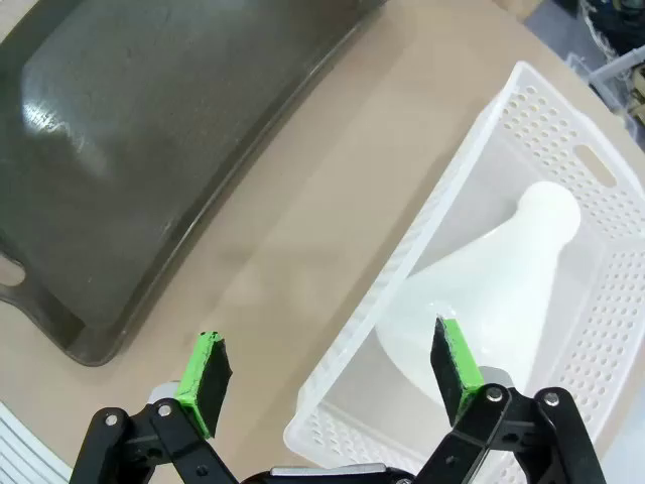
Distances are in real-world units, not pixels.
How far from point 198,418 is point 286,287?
0.518 feet

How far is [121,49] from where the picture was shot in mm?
242

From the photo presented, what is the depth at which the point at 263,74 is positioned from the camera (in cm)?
25.7

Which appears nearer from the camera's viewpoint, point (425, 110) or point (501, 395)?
point (501, 395)

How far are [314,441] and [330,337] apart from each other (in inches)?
3.29

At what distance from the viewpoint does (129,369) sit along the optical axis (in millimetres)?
231

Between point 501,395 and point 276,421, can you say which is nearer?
point 501,395

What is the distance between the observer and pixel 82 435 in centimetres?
22.1

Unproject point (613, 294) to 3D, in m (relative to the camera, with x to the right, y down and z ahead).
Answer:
(0.264, 0.040, 0.257)

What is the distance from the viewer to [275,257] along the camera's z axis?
25.1 cm

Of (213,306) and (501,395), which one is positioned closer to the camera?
(501,395)

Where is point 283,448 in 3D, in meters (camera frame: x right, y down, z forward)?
(-0.029, 0.146, 0.244)

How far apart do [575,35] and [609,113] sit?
5.941 feet

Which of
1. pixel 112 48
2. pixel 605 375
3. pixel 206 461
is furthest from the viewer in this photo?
pixel 112 48

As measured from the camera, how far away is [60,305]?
0.227 meters

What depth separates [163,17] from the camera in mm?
249

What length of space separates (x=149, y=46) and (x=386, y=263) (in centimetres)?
26.1

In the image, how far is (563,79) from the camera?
305 mm

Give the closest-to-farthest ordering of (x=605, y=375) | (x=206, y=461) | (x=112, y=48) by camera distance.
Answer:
(x=206, y=461) < (x=605, y=375) < (x=112, y=48)

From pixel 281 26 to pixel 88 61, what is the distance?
0.561 ft

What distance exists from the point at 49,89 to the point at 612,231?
1.743 feet

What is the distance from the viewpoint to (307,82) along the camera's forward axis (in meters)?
0.261

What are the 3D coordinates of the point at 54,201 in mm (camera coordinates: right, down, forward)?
(-210, -39, 230)
